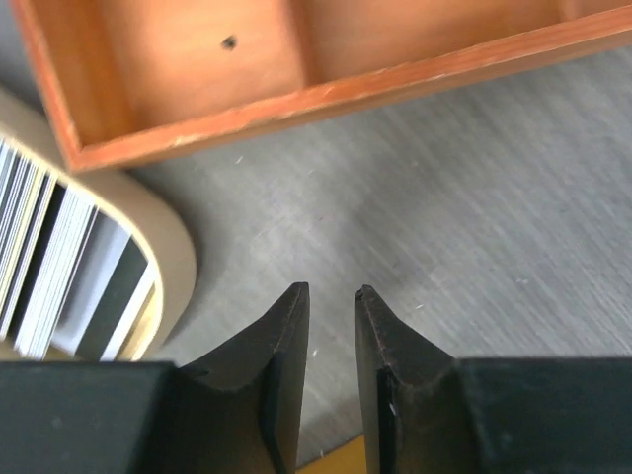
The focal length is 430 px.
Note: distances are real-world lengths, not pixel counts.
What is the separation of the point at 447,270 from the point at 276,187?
0.09 metres

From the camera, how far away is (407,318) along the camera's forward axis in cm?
19.9

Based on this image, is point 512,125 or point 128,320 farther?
point 128,320

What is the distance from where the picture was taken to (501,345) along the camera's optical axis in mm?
195

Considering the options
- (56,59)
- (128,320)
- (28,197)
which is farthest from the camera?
(128,320)

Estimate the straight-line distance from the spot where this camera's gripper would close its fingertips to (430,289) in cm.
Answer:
6.7

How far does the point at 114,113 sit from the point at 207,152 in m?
0.04

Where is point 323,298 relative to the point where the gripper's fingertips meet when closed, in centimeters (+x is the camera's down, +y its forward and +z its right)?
(0.9, 5.4, -0.1)

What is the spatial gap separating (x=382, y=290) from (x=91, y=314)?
0.14m

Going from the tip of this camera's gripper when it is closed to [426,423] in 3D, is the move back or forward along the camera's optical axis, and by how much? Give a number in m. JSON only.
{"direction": "back", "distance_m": 0.103}

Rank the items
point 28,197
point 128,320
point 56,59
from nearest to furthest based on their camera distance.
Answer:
1. point 56,59
2. point 28,197
3. point 128,320

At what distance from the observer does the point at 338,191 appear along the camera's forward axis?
191mm

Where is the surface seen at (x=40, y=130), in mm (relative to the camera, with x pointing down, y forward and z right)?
(-43, 178, -111)

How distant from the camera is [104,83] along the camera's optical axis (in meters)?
0.17

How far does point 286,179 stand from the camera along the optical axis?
0.635 feet

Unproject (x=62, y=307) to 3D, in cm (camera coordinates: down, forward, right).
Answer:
(3.2, 19.9, -11.5)

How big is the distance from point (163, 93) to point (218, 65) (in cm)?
2.8

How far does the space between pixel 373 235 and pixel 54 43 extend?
14.0cm

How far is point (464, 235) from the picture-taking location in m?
0.19

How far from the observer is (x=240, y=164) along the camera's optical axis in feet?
0.64

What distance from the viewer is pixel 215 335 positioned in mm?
215

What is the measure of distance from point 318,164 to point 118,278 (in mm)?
106

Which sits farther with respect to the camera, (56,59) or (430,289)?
(430,289)

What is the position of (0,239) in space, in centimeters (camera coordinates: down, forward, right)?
(0.1, 17.9, -12.8)

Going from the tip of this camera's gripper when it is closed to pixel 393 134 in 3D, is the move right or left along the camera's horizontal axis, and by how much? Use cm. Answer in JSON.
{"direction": "right", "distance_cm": 2.9}

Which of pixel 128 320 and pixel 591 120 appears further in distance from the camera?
pixel 128 320

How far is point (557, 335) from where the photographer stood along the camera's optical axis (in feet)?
0.62
